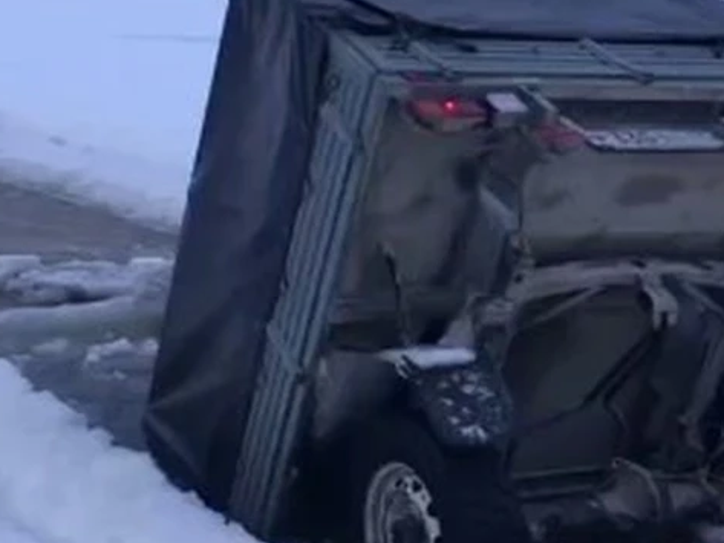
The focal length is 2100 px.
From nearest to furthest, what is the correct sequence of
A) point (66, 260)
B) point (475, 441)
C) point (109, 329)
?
point (475, 441) < point (109, 329) < point (66, 260)

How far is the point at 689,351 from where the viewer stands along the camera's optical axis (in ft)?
21.3

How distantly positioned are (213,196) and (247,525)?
42.4 inches

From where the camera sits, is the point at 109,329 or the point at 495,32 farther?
the point at 109,329

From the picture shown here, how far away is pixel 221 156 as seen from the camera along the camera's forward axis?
6.80 metres

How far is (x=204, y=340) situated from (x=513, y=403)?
3.80 feet

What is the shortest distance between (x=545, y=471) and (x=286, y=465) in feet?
2.70

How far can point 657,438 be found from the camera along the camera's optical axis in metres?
6.62

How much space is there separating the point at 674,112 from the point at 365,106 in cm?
96

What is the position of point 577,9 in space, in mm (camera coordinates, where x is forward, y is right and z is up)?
(6720, 690, 837)

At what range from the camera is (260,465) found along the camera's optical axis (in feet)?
21.2

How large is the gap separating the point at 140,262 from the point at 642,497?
6177mm

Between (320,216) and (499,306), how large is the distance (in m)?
0.58

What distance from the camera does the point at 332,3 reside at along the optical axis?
6.25 meters

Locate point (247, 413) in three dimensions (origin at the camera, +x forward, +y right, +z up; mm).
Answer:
(6520, -357, -443)

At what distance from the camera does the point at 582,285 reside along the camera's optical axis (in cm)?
616

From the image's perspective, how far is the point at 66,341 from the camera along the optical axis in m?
9.95

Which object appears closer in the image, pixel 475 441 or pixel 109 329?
pixel 475 441

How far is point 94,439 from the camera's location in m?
7.66

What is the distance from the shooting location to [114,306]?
10754 mm

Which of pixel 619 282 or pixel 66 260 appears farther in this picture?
pixel 66 260

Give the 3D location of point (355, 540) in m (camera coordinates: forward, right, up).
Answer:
(6.18, -0.02, -0.79)

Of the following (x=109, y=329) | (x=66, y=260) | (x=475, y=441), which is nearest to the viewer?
(x=475, y=441)
